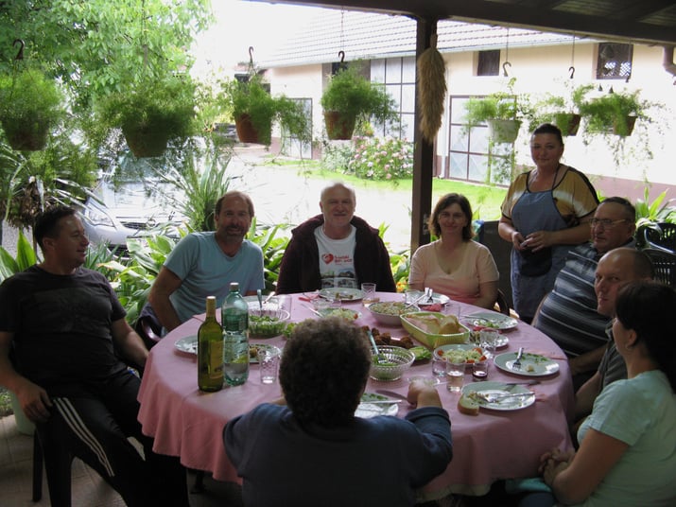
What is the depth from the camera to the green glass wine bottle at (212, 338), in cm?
192.4
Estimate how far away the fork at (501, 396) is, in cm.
188.5
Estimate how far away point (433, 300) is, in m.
2.928
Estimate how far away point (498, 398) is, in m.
1.904
